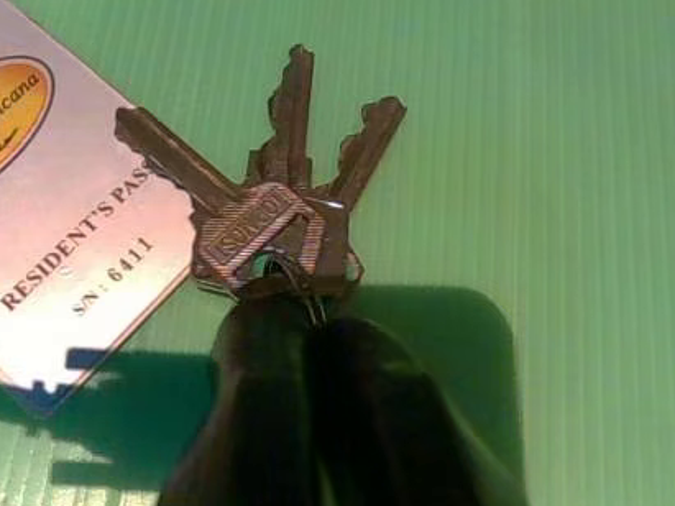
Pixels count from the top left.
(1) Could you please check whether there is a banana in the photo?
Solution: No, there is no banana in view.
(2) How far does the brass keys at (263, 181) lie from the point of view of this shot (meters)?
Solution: 0.115 metres
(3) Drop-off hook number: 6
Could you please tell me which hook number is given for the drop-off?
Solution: The drop-off hook is number 6.
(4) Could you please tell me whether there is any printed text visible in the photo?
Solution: Yes, there is printed text visible.
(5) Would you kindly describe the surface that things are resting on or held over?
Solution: It is a green surface with fine parallel ridges.
